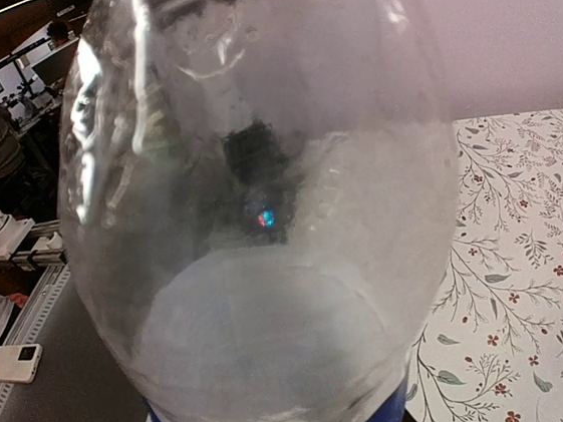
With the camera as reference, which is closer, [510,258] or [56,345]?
[510,258]

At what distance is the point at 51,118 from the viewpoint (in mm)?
2985

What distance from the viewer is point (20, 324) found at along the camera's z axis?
1.820 feet

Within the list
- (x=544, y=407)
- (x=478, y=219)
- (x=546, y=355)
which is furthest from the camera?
(x=478, y=219)

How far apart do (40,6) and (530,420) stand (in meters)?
5.542

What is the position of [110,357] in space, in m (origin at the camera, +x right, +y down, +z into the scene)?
(-0.257, 0.224, 0.442)

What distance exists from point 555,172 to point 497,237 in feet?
0.620

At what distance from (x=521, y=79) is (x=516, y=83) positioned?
16 millimetres

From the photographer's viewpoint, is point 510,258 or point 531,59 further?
point 531,59

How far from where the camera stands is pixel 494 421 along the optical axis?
0.808ft

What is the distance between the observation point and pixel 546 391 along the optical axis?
0.242 metres

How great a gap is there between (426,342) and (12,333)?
766mm

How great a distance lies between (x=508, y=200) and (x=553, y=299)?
0.177 m

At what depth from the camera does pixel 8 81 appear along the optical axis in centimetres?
250.5

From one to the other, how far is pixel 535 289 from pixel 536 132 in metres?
0.362

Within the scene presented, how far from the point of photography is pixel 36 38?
9.411 feet

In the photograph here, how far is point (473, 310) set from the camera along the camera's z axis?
344 millimetres

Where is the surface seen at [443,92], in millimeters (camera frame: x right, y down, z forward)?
(340, -246, 634)

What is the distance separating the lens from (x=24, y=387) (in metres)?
0.427

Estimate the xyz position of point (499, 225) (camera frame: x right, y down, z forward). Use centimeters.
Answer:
(30.5, 2.2, 41.4)

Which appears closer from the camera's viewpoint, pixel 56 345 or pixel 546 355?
pixel 546 355

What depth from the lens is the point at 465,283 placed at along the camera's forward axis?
1.224 ft

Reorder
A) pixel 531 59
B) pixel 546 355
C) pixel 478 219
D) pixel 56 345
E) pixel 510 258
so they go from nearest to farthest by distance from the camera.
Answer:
1. pixel 546 355
2. pixel 510 258
3. pixel 478 219
4. pixel 56 345
5. pixel 531 59
